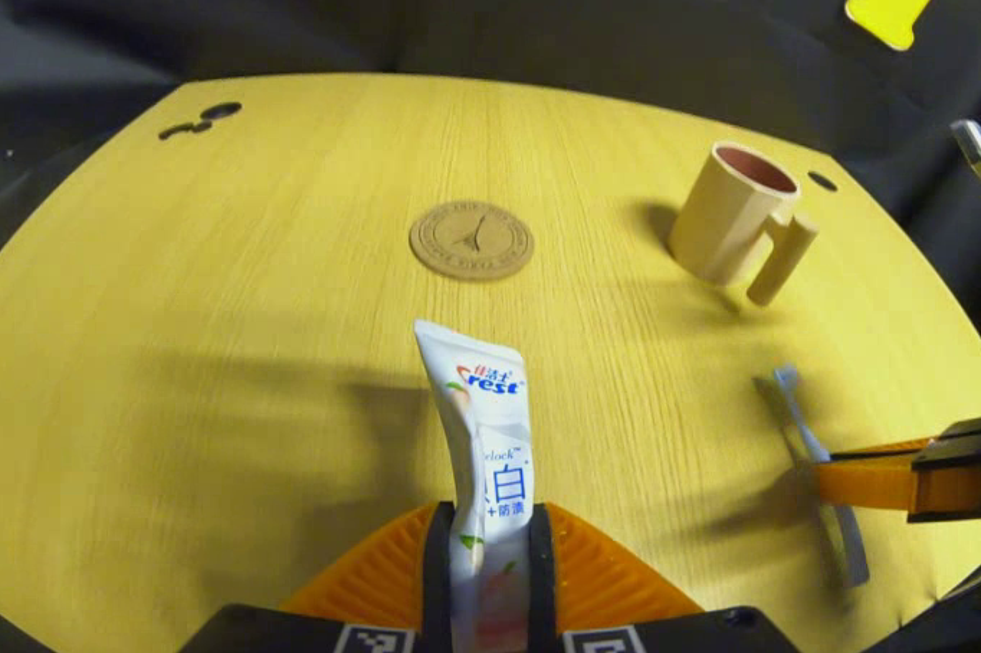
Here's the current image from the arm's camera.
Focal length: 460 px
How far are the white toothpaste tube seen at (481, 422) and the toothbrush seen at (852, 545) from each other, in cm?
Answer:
25.8 cm
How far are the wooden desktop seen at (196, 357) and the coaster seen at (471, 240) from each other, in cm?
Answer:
20.3 cm
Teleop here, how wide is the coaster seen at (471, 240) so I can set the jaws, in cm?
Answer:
8.9 cm
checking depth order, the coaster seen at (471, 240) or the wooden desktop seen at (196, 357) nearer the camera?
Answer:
the wooden desktop
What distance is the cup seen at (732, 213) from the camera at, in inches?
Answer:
11.3 in
